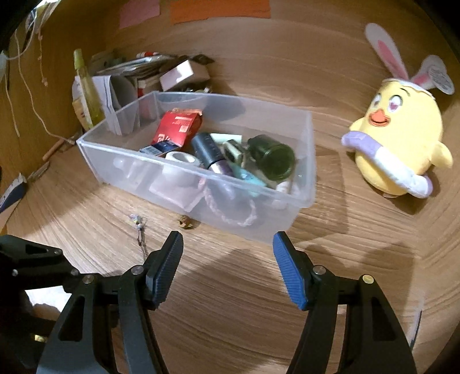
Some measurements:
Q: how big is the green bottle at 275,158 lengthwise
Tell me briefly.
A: I'd guess 59 millimetres.
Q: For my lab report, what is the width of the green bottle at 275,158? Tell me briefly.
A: I'd estimate 40 millimetres.
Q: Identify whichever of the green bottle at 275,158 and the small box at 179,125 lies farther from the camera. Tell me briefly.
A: Probably the small box.
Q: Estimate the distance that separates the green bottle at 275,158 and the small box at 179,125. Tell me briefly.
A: The distance is about 145 millimetres.
